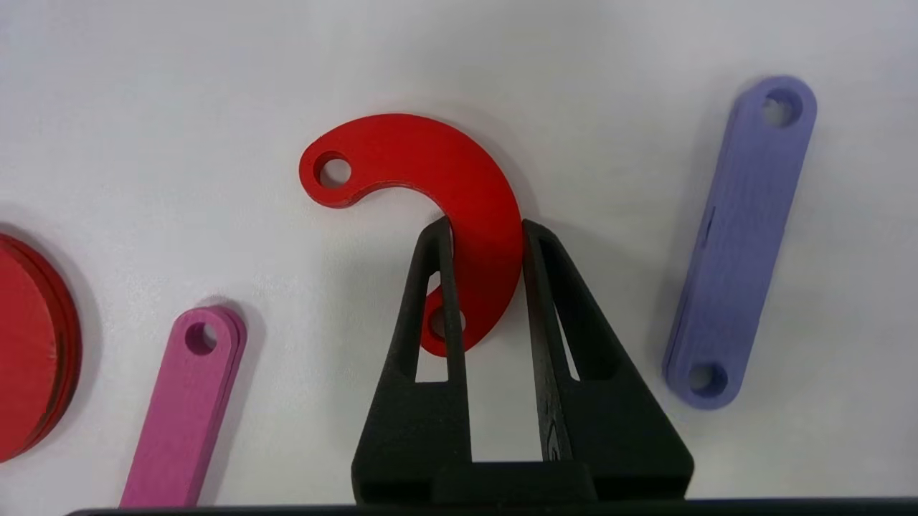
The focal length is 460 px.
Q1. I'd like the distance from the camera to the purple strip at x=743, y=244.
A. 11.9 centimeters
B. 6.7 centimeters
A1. A.

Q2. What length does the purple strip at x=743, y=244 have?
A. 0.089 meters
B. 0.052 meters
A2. A.

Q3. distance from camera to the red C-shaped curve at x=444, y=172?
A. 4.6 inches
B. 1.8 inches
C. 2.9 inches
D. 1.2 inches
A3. A.

